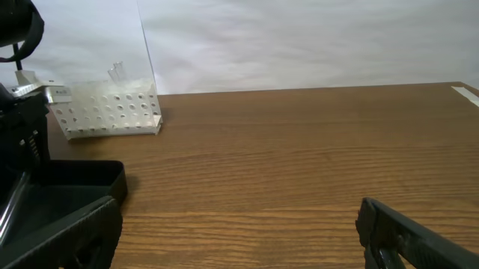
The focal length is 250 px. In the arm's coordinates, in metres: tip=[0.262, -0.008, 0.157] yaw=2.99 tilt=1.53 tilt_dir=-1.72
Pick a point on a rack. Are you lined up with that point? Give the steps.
Rack: pixel (108, 112)
Spot straight below the gripper: below the image
Gap right in the image: about -0.251 m
Gap up in the image: about 0.335 m
Image right, in the arm's axes = (cos(yaw), sin(yaw)) = (cos(2.99), sin(2.99)) = (-0.989, 0.151)
Image up, in the arm's axes = (-sin(yaw), cos(yaw)) = (-0.151, -0.989)
Move = gap right * image right + gap up * image up = -0.251 * (-0.989, 0.151) + 0.335 * (-0.151, -0.989) = (0.198, -0.369) m
Target = tip + move = (0.262, -0.008) + (0.198, -0.369) = (0.460, -0.377) m
Length of the move = sqrt(0.198^2 + (-0.369)^2) = 0.419 m
Lined up (within 0.02 m)? 0.419 >= 0.02, so no
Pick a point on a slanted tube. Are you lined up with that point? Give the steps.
Slanted tube: pixel (13, 205)
Spot straight below the gripper: below the image
Gap right in the image: about -0.309 m
Gap up in the image: about 0.153 m
Image right, in the arm's axes = (cos(yaw), sin(yaw)) = (cos(2.99), sin(2.99)) = (-0.989, 0.151)
Image up, in the arm's axes = (-sin(yaw), cos(yaw)) = (-0.151, -0.989)
Move = gap right * image right + gap up * image up = -0.309 * (-0.989, 0.151) + 0.153 * (-0.151, -0.989) = (0.282, -0.198) m
Target = tip + move = (0.262, -0.008) + (0.282, -0.198) = (0.544, -0.206) m
Length of the move = sqrt(0.282^2 + (-0.198)^2) = 0.345 m
Lined up (within 0.02 m)? 0.345 >= 0.02, so no
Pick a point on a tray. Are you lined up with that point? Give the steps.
Tray: pixel (71, 186)
Spot straight below the gripper: below the image
Gap right in the image: about -0.257 m
Gap up in the image: about 0.193 m
Image right, in the arm's axes = (cos(yaw), sin(yaw)) = (cos(2.99), sin(2.99)) = (-0.989, 0.151)
Image up, in the arm's axes = (-sin(yaw), cos(yaw)) = (-0.151, -0.989)
Move = gap right * image right + gap up * image up = -0.257 * (-0.989, 0.151) + 0.193 * (-0.151, -0.989) = (0.225, -0.230) m
Target = tip + move = (0.262, -0.008) + (0.225, -0.230) = (0.487, -0.238) m
Length of the move = sqrt(0.225^2 + (-0.230)^2) = 0.322 m
Lined up (within 0.02 m)? 0.322 >= 0.02, so no
